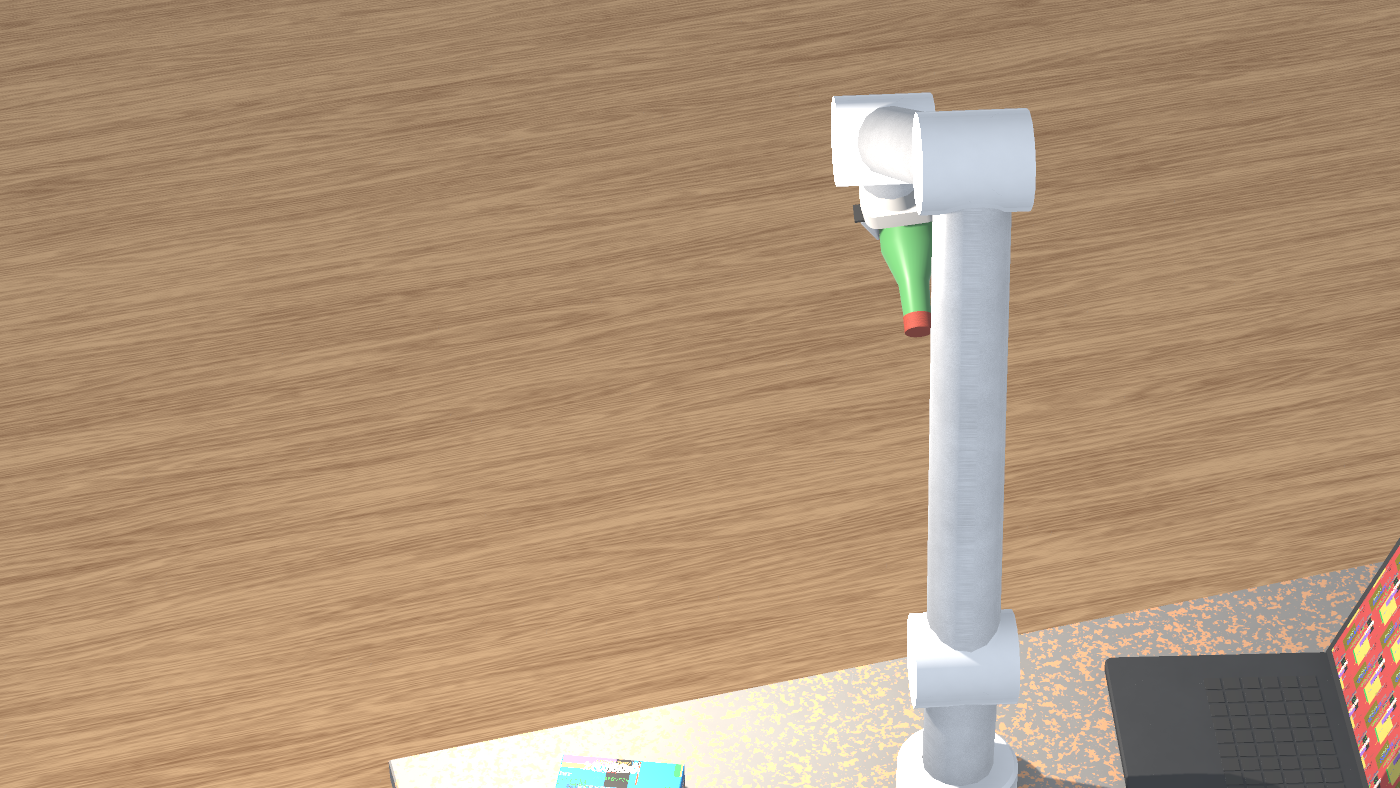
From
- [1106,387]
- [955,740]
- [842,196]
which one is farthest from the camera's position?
[842,196]

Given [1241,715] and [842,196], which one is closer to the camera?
[1241,715]

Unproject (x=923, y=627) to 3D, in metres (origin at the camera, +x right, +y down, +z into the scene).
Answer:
(0.205, 0.214, 2.843)

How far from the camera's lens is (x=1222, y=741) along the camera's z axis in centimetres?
299.9

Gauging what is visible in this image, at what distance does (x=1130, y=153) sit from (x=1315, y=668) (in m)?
2.321

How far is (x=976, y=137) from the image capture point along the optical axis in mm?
2598

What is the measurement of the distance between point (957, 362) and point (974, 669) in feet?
1.023

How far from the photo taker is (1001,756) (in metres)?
2.955

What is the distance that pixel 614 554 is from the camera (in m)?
4.474

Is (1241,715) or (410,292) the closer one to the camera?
(1241,715)

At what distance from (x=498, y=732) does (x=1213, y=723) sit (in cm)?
140.4

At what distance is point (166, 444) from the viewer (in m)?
4.693

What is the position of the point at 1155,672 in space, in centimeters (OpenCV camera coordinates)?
(45.3, 27.7, 308.0)

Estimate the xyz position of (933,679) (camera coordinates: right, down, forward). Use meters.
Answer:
(0.213, 0.261, 2.830)

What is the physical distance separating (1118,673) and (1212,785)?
17.4cm

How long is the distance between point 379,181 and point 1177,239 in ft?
4.409

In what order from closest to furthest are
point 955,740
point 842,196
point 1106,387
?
point 955,740, point 1106,387, point 842,196

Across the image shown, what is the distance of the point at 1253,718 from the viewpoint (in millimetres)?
3024

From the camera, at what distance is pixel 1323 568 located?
4427 mm

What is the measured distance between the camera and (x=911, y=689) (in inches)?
113.55

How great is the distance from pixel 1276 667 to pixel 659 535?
5.116 feet

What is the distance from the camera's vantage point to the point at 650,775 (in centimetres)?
295.0
